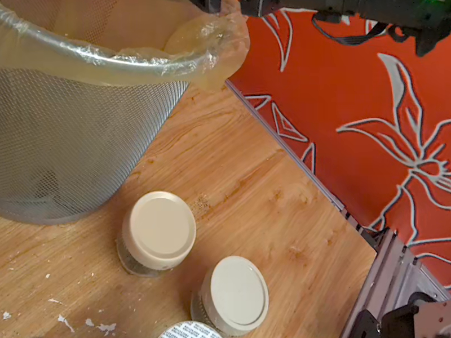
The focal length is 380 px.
- What depth would a depth sensor at the camera report for the cream lid at (x=158, y=223), in m?
= 0.432
- How far should the jaws open to grab the cream lid at (x=158, y=223), in m?
= 0.079
